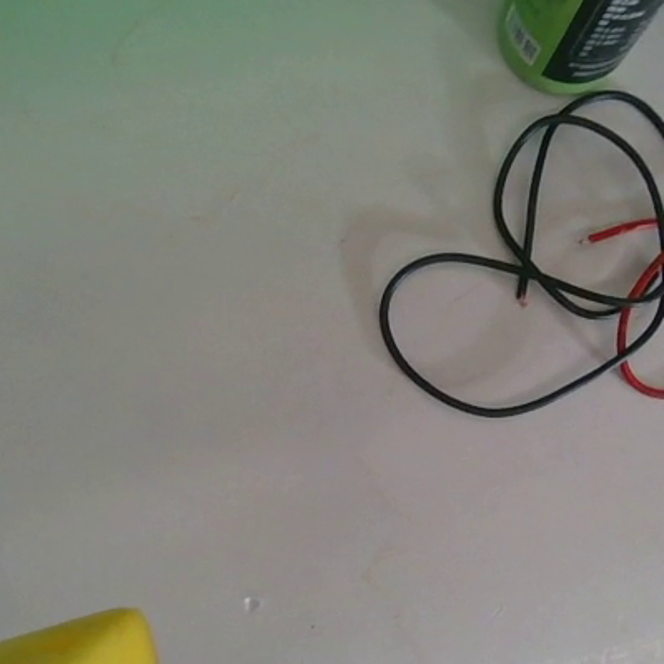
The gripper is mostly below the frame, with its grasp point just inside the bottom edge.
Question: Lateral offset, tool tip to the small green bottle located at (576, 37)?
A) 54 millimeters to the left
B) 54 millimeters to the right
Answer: B)

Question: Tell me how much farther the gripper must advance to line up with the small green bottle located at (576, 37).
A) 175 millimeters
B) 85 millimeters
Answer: A)

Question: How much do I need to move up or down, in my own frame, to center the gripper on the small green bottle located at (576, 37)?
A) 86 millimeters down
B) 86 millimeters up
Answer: B)

